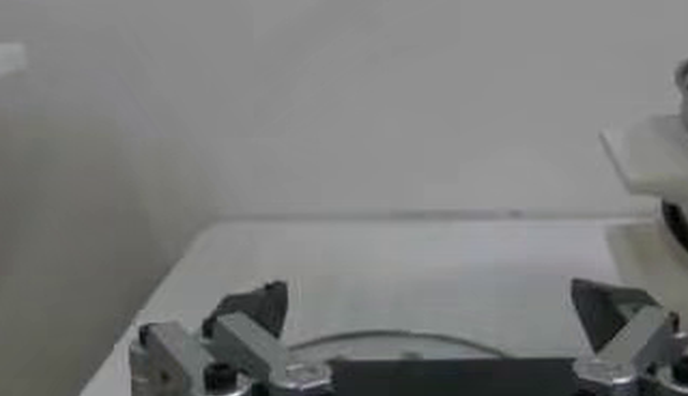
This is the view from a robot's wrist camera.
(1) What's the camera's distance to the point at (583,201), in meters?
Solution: ~0.706m
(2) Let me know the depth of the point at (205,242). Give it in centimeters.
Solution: ~72.1cm
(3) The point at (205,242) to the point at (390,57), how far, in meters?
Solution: ~0.259m
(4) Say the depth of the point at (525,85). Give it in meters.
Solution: ~0.667m
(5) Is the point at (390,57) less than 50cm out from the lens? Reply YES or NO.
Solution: NO
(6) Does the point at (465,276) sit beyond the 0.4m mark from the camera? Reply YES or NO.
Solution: YES
